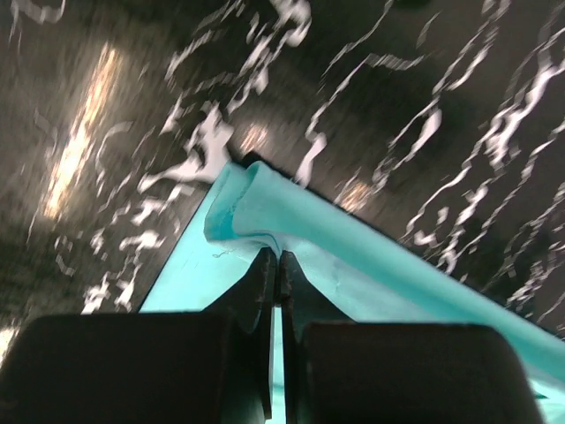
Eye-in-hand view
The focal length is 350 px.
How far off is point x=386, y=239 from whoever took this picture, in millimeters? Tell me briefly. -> From where the picture was taken, point x=386, y=239 is about 236 millimeters away.
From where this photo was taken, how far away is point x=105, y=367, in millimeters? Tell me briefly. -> The distance from the camera to point x=105, y=367 is 32 millimeters.
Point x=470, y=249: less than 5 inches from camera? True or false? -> False
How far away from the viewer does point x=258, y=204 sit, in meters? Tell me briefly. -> The depth of point x=258, y=204 is 0.20 meters.
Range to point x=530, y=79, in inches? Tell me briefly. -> Seen from the camera, point x=530, y=79 lies at a depth of 8 inches.
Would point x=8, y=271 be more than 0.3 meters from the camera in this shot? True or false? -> False
